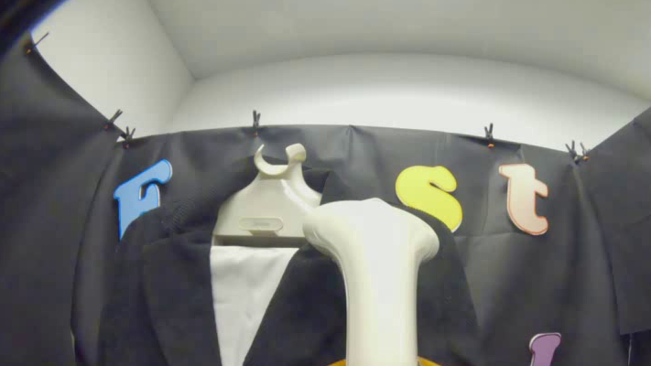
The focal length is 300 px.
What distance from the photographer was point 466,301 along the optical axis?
0.224m

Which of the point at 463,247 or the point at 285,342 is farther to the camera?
the point at 463,247

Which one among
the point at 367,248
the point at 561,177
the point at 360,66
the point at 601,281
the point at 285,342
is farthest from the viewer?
the point at 360,66

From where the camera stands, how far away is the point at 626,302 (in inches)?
17.65

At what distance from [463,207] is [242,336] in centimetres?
76.2

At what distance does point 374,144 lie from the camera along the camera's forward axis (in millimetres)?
994

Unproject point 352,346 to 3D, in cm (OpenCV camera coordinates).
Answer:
(0.9, 7.8, 10.6)

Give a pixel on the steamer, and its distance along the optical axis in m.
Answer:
(376,339), 0.103 m

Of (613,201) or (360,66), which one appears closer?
(613,201)

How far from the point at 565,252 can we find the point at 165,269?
98.8 centimetres

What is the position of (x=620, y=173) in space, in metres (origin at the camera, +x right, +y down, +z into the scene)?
(0.949, -0.117, 0.612)

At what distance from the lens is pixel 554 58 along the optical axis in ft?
4.515

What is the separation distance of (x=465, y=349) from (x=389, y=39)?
6.495 feet

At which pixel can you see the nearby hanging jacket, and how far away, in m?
[177,320], 0.216 m

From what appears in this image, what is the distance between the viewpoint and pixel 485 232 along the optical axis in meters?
0.737

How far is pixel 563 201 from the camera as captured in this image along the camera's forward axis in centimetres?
76.7

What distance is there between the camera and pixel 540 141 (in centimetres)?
109.2

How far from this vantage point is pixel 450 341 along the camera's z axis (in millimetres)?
194

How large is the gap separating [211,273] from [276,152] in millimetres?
768
